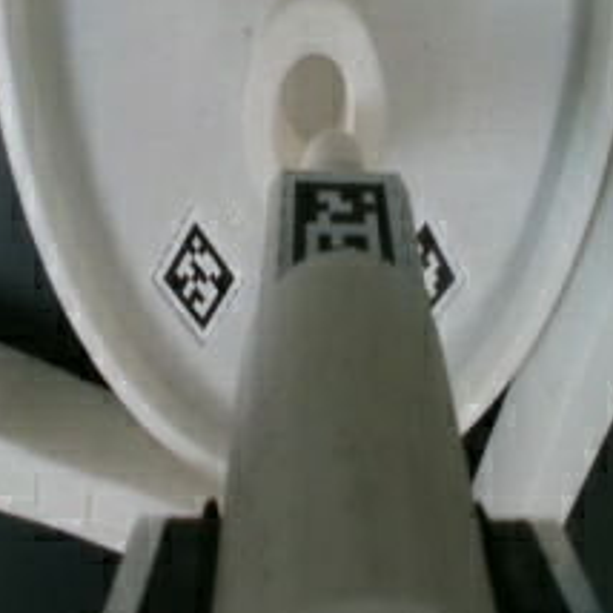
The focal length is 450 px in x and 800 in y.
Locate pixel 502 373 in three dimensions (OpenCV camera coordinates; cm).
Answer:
(8.0, 1.5, 18.3)

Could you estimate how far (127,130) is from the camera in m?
0.16

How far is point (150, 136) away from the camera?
0.16 metres

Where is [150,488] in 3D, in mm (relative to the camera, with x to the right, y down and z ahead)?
(-65, 43, 190)

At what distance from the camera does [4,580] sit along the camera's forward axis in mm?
235

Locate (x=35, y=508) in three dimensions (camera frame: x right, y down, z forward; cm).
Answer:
(-10.8, 4.6, 18.4)

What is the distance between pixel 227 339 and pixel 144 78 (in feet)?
0.21

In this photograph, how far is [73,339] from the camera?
191mm

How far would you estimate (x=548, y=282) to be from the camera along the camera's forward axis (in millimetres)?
173

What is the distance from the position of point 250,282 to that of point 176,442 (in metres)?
0.05

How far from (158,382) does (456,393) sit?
12.6 centimetres

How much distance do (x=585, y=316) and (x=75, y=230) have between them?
0.19m

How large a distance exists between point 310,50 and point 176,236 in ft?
0.22

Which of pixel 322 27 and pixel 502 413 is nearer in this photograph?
pixel 322 27

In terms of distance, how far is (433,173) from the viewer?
0.17m

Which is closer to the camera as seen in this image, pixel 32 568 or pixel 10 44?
pixel 10 44

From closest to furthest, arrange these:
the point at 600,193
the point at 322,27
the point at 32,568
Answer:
the point at 322,27, the point at 600,193, the point at 32,568

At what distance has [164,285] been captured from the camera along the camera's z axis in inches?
7.15

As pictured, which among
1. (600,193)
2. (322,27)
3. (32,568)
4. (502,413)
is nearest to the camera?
(322,27)

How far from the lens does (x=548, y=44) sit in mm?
156

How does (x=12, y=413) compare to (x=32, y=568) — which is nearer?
(x=12, y=413)

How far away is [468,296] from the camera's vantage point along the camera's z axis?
0.18 meters

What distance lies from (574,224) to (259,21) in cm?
12.1
